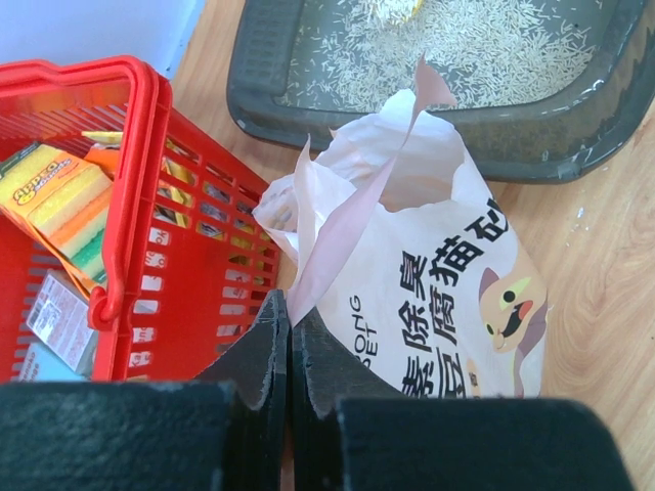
The litter bag at x=455, y=297 lies at roughly 23.1 cm from the camera.
From where the picture was taken, the point at x=134, y=330 is about 26.8 cm away.
Measured from the camera, the point at x=147, y=215 is 25.5 cm away.
Between the point at x=193, y=201 and the red basket at x=129, y=184, the lens is nearest to the red basket at x=129, y=184.
The camera's distance to the point at x=427, y=124 comes out to 20.1 cm.
The red basket at x=129, y=184 lies at a distance from the litter bag at x=455, y=297 of about 18.6 cm.
In camera coordinates, the point at x=537, y=106 has a depth of 27.7 cm.
